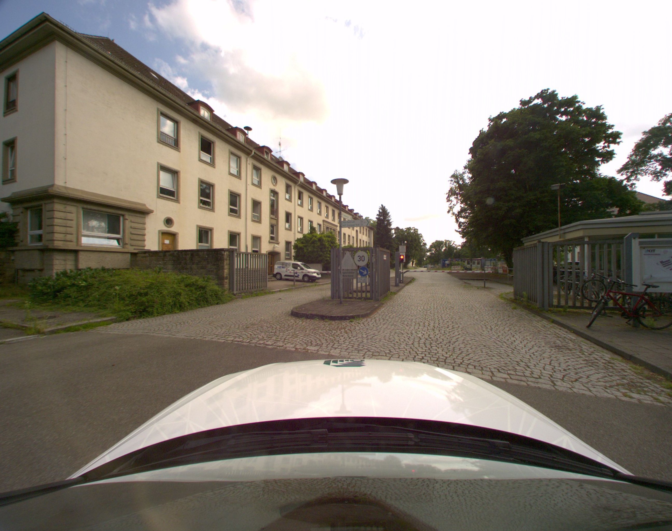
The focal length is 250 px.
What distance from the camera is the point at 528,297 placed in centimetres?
917

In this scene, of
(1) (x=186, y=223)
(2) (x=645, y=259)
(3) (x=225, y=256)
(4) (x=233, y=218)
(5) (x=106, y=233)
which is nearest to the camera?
(2) (x=645, y=259)

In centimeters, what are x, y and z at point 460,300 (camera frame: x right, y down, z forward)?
(524, 155, 1099)

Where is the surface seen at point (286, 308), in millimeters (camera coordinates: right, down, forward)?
(-1944, 1556, 8967)

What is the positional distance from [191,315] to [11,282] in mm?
12045

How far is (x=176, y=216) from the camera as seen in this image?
17.1 m

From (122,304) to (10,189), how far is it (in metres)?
12.3

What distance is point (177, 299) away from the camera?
951cm

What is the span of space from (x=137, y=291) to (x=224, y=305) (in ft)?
9.68

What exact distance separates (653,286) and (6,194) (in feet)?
86.1

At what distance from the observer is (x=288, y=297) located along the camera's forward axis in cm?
1230

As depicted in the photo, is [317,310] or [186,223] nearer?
[317,310]

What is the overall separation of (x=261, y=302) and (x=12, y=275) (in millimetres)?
13088

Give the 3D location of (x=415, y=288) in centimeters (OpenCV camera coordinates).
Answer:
(463, 150, 1548)

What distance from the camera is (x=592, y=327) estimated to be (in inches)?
235

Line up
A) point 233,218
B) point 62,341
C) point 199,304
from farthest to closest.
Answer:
point 233,218 → point 199,304 → point 62,341

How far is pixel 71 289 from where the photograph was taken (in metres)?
9.29

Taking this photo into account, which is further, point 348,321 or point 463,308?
point 463,308

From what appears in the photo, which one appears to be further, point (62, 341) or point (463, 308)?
point (463, 308)

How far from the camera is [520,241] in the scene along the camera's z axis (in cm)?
2803

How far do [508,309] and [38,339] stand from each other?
1318 centimetres

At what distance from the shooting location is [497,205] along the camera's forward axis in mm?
22754

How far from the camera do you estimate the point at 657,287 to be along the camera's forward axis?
19.4 feet
